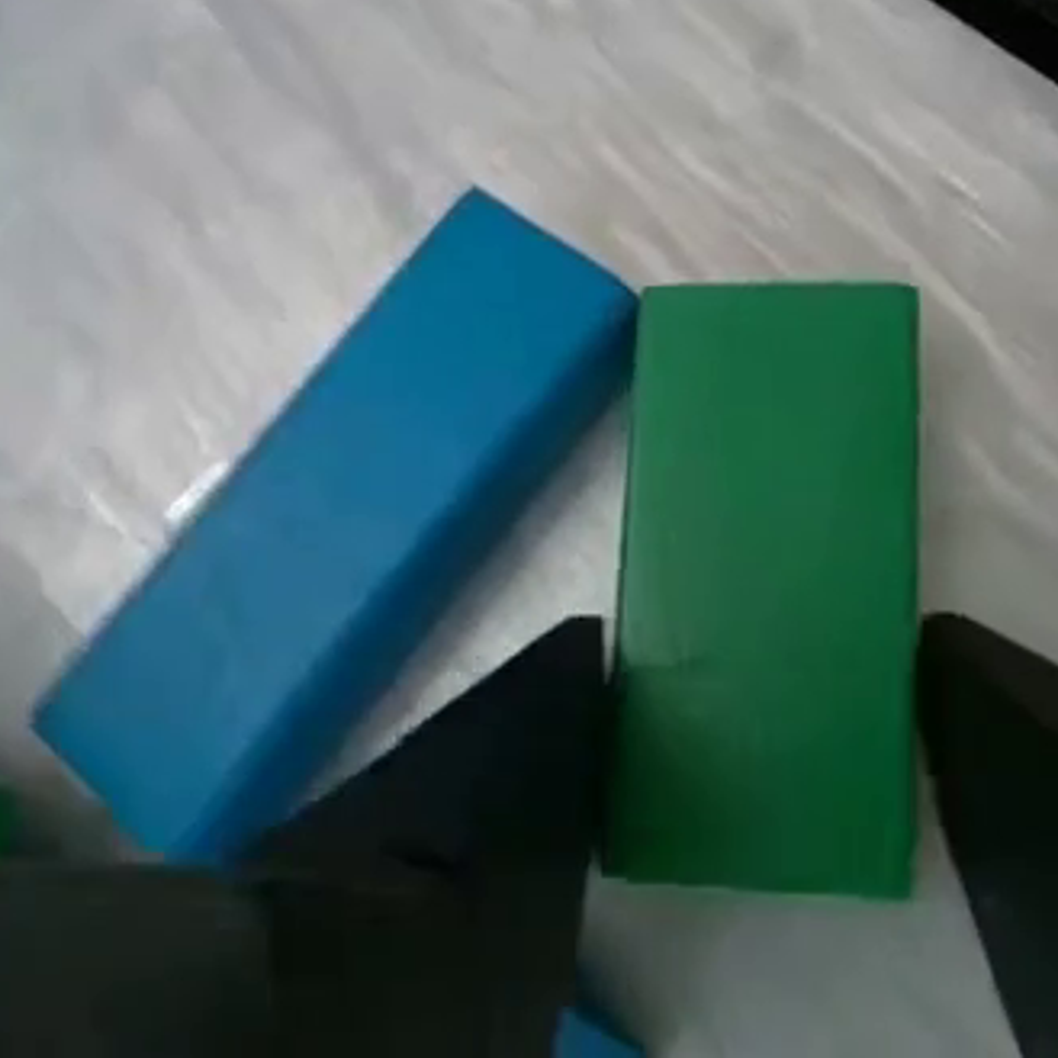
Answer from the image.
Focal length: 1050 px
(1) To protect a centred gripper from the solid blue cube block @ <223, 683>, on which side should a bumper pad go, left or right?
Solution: left
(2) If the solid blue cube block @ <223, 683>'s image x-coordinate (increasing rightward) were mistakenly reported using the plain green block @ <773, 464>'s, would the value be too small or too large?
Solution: too large
